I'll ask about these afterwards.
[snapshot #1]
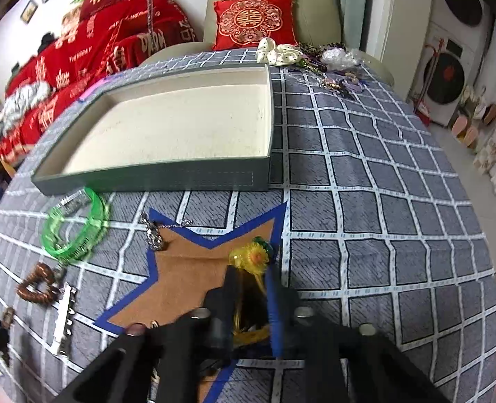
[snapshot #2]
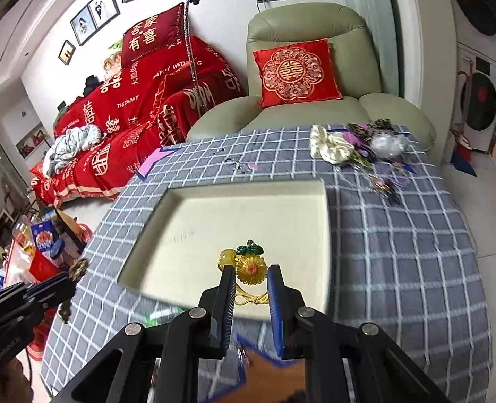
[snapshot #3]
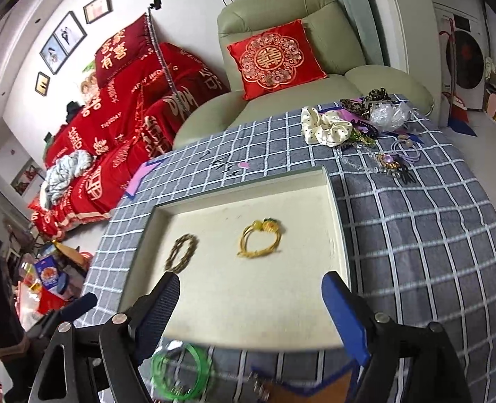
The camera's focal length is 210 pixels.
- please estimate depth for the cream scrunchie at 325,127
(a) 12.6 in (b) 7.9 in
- a
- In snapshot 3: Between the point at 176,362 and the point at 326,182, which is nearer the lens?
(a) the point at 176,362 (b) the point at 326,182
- a
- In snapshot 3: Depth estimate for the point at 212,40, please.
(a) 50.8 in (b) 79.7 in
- a
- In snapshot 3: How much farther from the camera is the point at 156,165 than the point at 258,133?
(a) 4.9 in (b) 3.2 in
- a
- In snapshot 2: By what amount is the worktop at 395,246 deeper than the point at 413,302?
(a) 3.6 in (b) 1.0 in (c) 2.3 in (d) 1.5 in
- c
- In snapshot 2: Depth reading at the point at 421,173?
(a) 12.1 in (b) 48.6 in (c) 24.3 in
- a
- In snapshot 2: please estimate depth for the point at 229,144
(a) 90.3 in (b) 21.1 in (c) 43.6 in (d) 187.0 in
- b
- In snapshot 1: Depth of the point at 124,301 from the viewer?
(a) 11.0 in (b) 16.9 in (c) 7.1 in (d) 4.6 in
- d
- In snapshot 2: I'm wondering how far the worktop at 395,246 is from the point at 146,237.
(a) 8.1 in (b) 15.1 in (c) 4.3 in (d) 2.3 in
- b
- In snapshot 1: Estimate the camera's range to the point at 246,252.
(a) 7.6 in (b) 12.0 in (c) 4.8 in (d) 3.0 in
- c
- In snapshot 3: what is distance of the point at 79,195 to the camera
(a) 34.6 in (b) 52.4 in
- b
